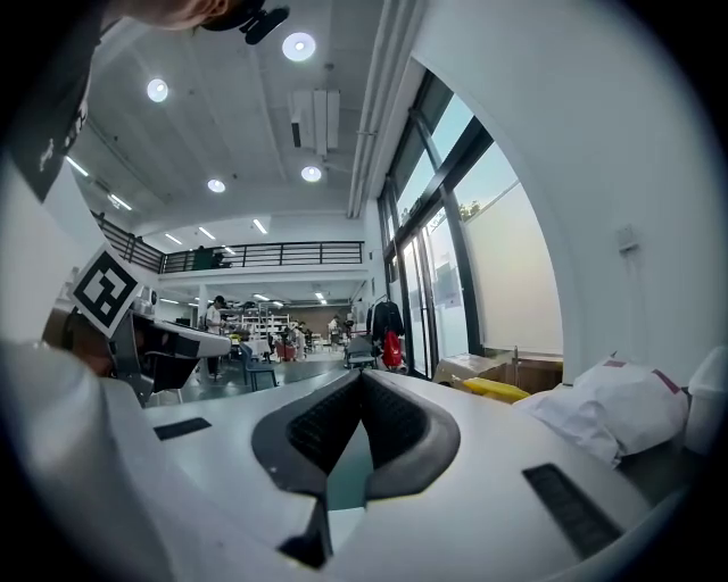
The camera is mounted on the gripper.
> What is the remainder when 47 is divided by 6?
The remainder is 5.
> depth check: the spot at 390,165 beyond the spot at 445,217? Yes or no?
yes
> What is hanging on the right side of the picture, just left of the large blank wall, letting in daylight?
It is a tall window with dark frames.
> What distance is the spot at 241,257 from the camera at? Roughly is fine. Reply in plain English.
I'd say 4.9 meters.
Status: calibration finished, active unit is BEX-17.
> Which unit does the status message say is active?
BEX-17
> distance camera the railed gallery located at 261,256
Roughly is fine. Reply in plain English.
Approximately 4.9 meters.
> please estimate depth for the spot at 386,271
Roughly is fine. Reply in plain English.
4.2 meters, roughly.
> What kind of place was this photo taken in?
It was taken in a large, high-ceilinged indoor workspace.
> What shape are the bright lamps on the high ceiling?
Round
